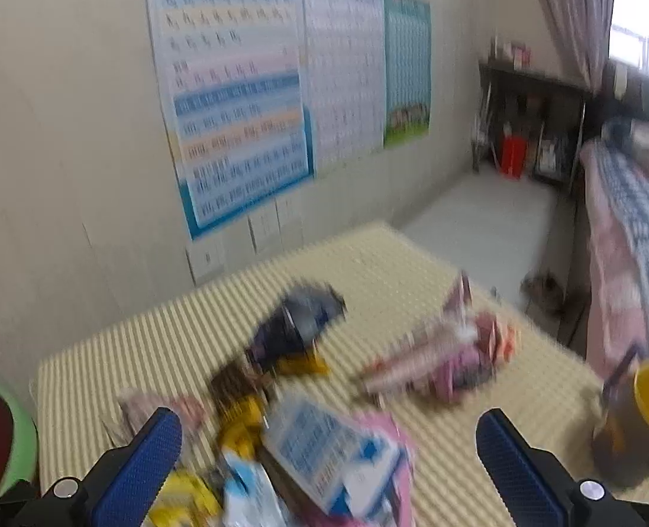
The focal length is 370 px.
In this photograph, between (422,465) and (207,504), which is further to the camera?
(422,465)

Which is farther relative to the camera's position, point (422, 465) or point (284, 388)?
point (284, 388)

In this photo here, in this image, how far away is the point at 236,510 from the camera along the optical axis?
0.526 feet

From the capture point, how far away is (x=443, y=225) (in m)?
1.588

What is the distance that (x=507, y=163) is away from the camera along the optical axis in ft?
6.892

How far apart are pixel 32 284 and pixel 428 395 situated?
0.591 m

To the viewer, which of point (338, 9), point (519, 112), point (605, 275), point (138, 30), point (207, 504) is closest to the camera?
point (207, 504)

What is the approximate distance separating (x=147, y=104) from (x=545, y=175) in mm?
2303

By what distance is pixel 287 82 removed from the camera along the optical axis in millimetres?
773

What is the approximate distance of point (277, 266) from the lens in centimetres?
50.2

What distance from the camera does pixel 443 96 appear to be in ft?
4.987

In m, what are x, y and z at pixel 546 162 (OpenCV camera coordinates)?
(1.417, -0.700, 1.981)

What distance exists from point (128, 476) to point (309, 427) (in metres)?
0.167

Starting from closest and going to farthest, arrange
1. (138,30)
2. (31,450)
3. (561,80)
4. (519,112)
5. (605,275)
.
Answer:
(31,450)
(138,30)
(605,275)
(561,80)
(519,112)

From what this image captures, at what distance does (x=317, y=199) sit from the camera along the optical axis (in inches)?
39.82

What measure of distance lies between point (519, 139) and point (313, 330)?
2287 mm

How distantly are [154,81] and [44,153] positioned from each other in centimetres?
22.2

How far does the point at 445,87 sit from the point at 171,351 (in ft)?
5.388

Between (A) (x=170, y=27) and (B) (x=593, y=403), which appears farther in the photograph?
(A) (x=170, y=27)

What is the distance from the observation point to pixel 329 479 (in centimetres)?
17.6

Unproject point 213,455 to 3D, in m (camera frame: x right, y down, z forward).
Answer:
(-0.096, 0.160, 0.267)

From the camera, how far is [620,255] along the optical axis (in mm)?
508

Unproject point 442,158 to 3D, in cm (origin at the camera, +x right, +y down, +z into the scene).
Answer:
(59.1, -54.3, 172.6)
